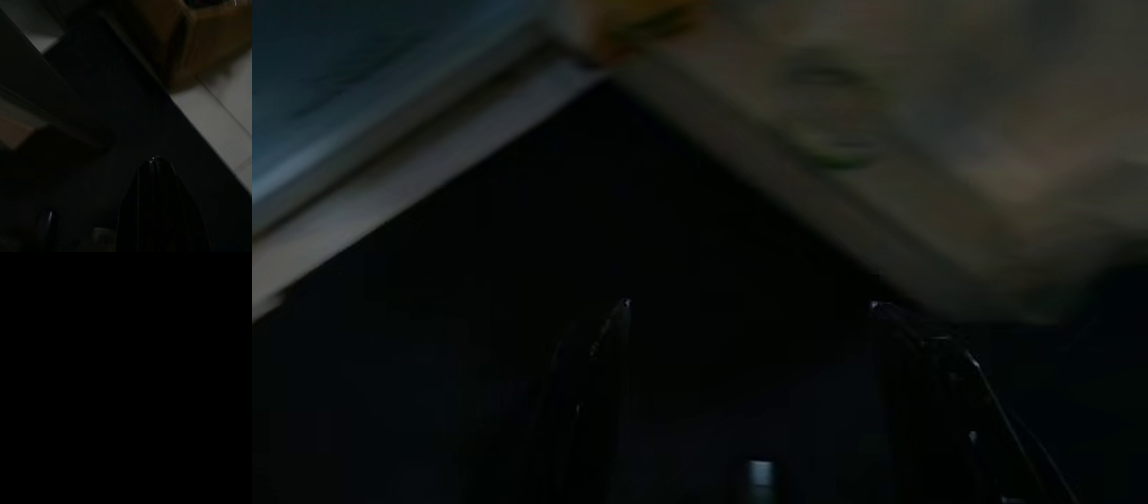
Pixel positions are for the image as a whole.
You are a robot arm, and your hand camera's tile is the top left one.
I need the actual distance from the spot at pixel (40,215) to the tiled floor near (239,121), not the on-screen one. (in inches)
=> Roughly 27.7 inches.
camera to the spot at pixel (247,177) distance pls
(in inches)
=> About 25.3 inches.
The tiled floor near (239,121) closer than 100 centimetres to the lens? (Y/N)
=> Y.
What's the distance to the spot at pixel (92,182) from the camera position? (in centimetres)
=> About 67.0 centimetres from the camera.
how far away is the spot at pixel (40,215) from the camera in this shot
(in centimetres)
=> Somewhere near 64.0 centimetres.
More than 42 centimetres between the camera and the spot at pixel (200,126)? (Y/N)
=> Y.
